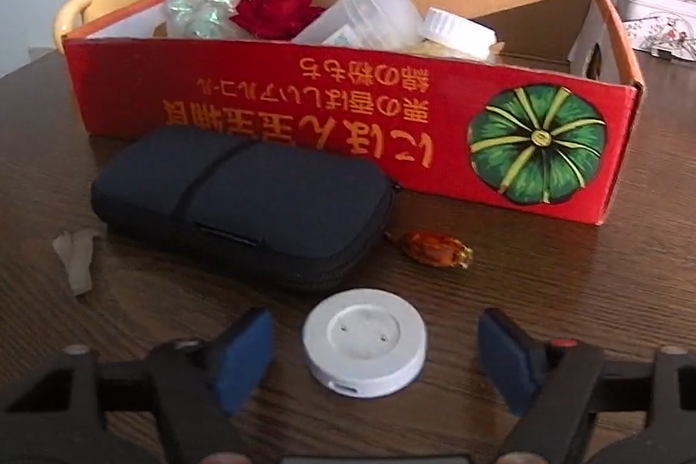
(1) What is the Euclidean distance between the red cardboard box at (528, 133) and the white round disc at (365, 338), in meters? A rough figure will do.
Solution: 0.11 meters.
